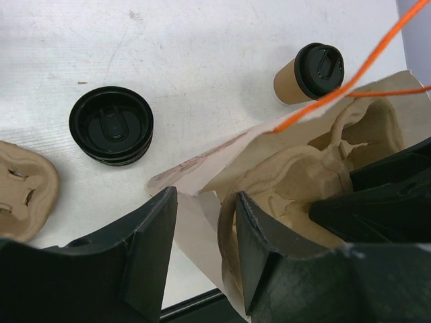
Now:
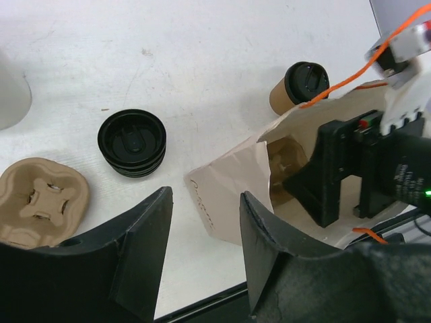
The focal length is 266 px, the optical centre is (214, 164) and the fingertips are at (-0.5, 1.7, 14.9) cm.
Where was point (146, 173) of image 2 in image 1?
[129, 163]
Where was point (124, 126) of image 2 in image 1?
[103, 106]
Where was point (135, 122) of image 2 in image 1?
[117, 103]
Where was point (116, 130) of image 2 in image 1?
[92, 111]
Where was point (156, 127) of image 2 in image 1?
[142, 110]
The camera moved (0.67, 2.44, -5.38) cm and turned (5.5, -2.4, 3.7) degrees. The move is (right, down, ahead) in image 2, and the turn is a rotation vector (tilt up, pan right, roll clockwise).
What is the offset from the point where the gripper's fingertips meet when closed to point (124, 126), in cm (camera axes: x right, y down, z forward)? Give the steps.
In image 1: (103, 106)
Lens distortion: small
Corrected for the turn = (103, 106) rotated by (-5.5, 2.4, -3.7) degrees = (115, 140)
Shift in y = 140 - 126 = 14 px
Pixels from centre = 140 - 164 = -24 px
Depth = (focal length * move down - pixels from centre * move ahead) / shift = (266 * 2.44 - (-24) * (-5.38)) / 14 = (649.04 - 129.12) / 14 = 519.92 / 14 = 37.1 cm
Right of the camera = (x - centre x) * depth / focal length = (124 - 214) * 37.1 / 266 = -12.6 cm
Down from the camera = (y - centre y) * depth / focal length = (126 - 164) * 37.1 / 266 = -5.3 cm
Offset = (right, down, depth) - fingertips = (-12.6, -5.3, 37.1) - (-0.5, 1.7, 14.9) = (-12.1, -7.0, 22.2) cm
If I closed now, would that point be between the fingertips? no
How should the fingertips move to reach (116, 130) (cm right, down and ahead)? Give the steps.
In image 1: (92, 111)
Lens distortion: small
Corrected for the turn = (92, 111) rotated by (-5.5, 2.4, -3.7) degrees = (104, 145)
Shift in y = 145 - 130 = 15 px
Pixels from centre = 145 - 164 = -19 px
Depth = (focal length * move down - pixels from centre * move ahead) / shift = (266 * 2.44 - (-19) * (-5.38)) / 15 = (649.04 - 102.22) / 15 = 546.82 / 15 = 36.5 cm
Right of the camera = (x - centre x) * depth / focal length = (116 - 214) * 36.5 / 266 = -13.4 cm
Down from the camera = (y - centre y) * depth / focal length = (130 - 164) * 36.5 / 266 = -4.7 cm
Offset = (right, down, depth) - fingertips = (-13.4, -4.7, 36.5) - (-0.5, 1.7, 14.9) = (-12.9, -6.4, 21.6) cm
If I closed now, would that point be between the fingertips? no
